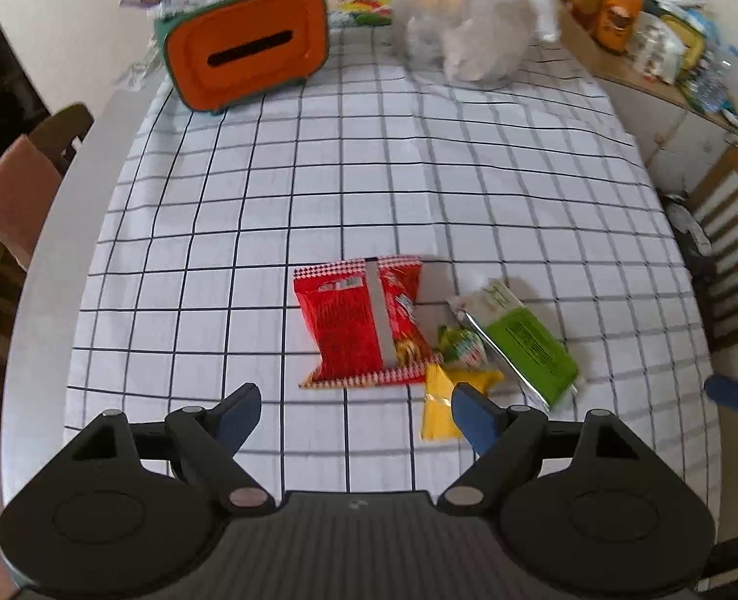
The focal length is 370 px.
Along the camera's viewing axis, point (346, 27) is 46.2 cm out.
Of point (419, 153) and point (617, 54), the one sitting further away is point (617, 54).
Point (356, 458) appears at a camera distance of 24.8 cm.
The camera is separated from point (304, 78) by 38.6 cm.
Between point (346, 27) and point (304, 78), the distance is 18.1 cm.
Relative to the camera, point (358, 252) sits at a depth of 31.1 cm.
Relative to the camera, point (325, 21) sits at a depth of 32.7 cm.
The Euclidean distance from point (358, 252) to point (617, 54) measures 68.9 cm.
